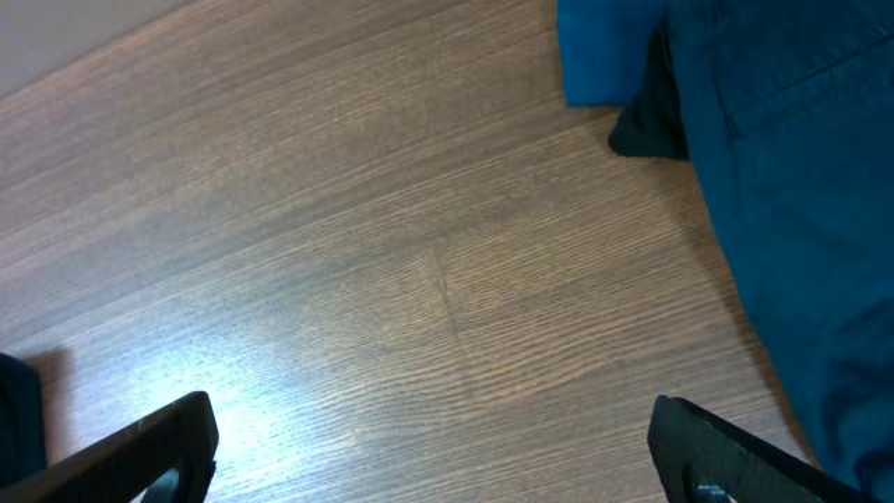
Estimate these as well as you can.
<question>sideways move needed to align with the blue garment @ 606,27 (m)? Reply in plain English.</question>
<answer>The TCP must translate sideways to align with the blue garment @ 606,27, by 0.100 m right.</answer>
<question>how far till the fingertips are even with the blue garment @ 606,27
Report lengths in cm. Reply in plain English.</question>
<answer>The along-axis distance from the fingertips to the blue garment @ 606,27 works out to 24.1 cm.</answer>
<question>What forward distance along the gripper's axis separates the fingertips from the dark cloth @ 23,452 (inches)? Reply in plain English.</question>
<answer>The fingertips would come level with the dark cloth @ 23,452 after a forward move of 5.6 in.</answer>
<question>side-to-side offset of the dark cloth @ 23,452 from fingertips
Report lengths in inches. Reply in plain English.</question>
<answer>The left-right offset of the dark cloth @ 23,452 with respect to the end effector is 11.0 in left.</answer>
